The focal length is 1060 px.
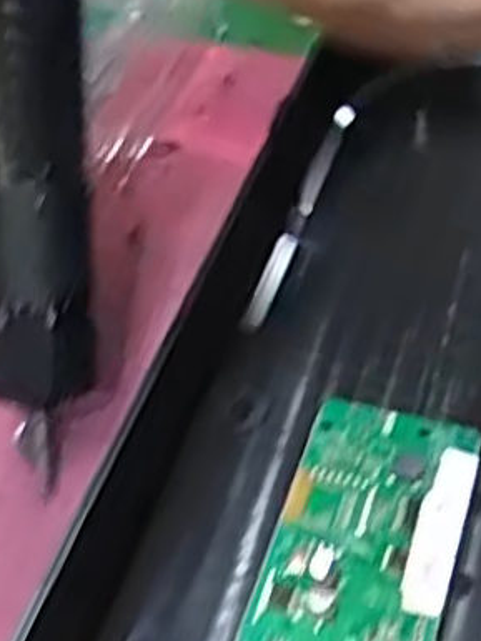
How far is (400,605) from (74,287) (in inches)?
4.86

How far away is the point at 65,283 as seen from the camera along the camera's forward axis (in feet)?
0.996

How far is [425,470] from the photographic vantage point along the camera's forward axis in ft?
0.987

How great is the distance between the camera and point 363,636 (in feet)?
0.882

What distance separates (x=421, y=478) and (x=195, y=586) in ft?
0.223

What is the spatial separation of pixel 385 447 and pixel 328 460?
0.056 ft

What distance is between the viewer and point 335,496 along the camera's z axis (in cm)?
29.7

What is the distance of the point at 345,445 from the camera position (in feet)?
1.016

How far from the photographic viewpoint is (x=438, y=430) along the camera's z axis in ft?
1.011

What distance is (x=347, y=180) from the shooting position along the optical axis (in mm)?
388

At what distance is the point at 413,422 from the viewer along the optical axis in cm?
31.1

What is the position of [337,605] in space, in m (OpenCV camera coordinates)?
(0.025, 0.072, 0.275)

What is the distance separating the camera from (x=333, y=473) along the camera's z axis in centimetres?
30.2

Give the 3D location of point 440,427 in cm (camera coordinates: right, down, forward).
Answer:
(5.8, 3.1, 30.9)

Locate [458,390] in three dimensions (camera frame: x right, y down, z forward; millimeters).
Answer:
(67, 21, 325)

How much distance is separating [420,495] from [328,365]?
2.18 inches
